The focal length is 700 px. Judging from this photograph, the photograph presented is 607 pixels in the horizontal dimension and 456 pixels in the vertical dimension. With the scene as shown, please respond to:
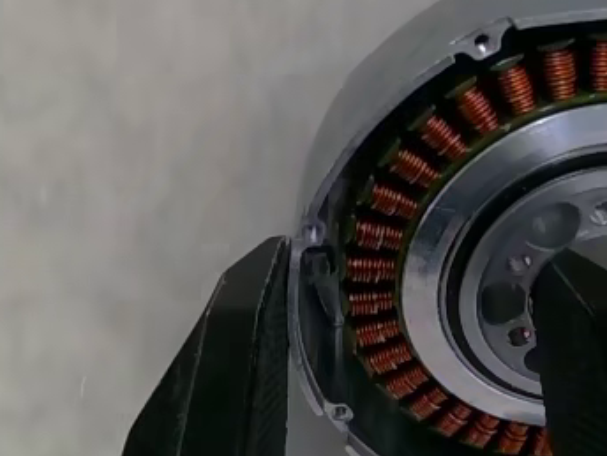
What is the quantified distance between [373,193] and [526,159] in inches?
0.78

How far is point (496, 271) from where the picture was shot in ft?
0.31

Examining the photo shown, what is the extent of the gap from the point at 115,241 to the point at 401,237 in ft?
0.21

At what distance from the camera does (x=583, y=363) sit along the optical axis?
0.254ft

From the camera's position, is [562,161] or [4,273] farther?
[4,273]

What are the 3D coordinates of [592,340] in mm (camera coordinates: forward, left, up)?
(75, -31, -12)

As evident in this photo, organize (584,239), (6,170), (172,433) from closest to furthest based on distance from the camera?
(172,433), (584,239), (6,170)

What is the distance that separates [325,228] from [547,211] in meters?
0.03

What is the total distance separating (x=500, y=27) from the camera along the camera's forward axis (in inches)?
3.15

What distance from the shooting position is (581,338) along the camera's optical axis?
0.08 metres

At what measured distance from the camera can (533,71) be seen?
0.08 meters

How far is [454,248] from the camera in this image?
3.60 inches

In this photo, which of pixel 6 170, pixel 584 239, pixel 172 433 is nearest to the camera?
pixel 172 433

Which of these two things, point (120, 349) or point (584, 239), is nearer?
point (584, 239)

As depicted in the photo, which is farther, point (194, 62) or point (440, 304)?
point (194, 62)

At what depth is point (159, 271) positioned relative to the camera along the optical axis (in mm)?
136

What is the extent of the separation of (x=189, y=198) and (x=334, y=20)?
4.7 cm

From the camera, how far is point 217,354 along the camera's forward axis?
7.4 centimetres

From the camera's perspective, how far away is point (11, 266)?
13.2 cm

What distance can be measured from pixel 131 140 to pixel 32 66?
0.076ft

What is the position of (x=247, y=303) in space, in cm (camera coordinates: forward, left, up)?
(8.1, 0.6, -0.8)

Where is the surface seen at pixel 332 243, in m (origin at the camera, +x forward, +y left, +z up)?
(0.097, -0.004, -0.002)

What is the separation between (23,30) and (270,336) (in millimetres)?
87
